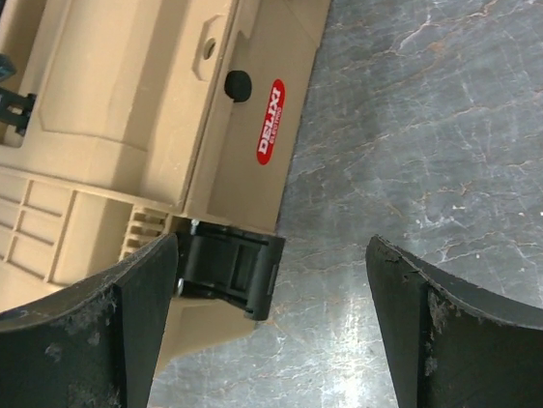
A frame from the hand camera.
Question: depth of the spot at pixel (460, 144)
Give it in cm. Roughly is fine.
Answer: Close to 32 cm.

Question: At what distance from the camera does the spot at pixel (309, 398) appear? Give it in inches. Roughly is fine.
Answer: I'd estimate 13 in.

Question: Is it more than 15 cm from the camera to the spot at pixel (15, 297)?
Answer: Yes.

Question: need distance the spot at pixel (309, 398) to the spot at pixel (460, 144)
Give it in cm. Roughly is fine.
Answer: I'd say 26 cm.

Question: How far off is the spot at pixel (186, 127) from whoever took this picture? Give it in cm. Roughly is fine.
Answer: Close to 22 cm.

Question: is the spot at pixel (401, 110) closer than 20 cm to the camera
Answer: No.

